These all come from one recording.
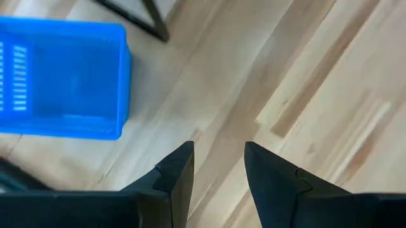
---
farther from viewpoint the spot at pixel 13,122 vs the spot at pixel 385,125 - the spot at pixel 385,125
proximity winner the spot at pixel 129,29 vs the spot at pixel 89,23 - the spot at pixel 89,23
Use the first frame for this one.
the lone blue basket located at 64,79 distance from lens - 25.7 centimetres
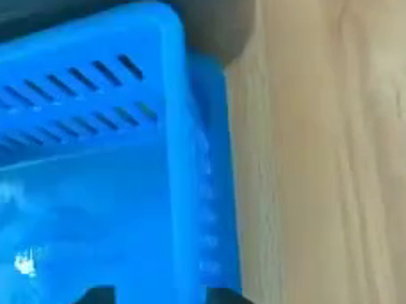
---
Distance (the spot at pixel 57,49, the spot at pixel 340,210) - 14.3 centimetres
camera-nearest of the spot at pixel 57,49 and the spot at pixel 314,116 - the spot at pixel 57,49
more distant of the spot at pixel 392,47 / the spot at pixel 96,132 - the spot at pixel 392,47
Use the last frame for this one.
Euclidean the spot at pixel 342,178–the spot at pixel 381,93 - 3.9 centimetres
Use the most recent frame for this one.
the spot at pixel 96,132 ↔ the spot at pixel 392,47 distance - 13.1 centimetres
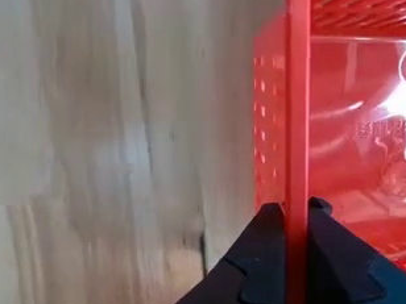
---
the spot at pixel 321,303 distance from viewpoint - 7.5 centimetres
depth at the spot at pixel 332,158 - 19.8 centimetres
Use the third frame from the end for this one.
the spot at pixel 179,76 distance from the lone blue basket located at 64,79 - 14.7 centimetres
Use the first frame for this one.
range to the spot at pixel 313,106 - 26.5 centimetres
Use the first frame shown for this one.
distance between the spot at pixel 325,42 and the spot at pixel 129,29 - 24.6 centimetres
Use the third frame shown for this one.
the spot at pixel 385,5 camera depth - 12.1 centimetres
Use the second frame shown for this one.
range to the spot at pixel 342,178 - 24.9 centimetres
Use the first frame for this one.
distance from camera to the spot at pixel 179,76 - 26.1 centimetres
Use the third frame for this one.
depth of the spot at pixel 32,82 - 20.6 centimetres
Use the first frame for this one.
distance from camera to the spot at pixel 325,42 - 25.7 centimetres
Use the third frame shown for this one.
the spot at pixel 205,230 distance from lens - 23.1 centimetres
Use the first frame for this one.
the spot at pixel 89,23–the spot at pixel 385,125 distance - 37.1 centimetres
